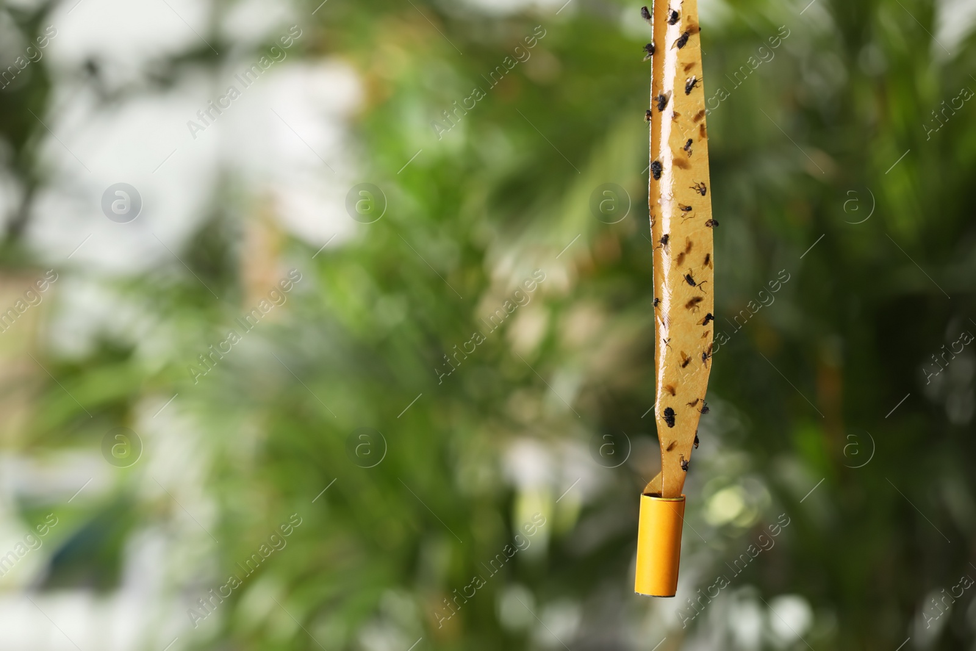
What's the camera depth reading for the yellow cardboard tube near 659,545 (cm)? Reply in plain English. Answer: 65.5 cm or so.
Is the camera more than 28 cm away from the surface at 693,115? (yes/no) Answer: yes
Camera distance of the surface at 687,97 (cm)? Reply in plain English. Answer: Around 62.6 cm.
What's the straight distance from the yellow cardboard tube near 659,545 over to the surface at 693,115 (cm)? Reply in plain English. Answer: ~22.5 cm
please estimate depth for the surface at 681,432
Give it in cm. Reply in plain English. Answer: Roughly 63.8 cm from the viewpoint.
Could you work out the distance between the surface at 681,432 and the surface at 687,152 (cm)? Reply in plain English. Answer: My estimate is 14.3 cm.
Estimate the camera's range to the surface at 687,152. Give it in cm. Reply in plain English. Answer: 62.3 cm or so.
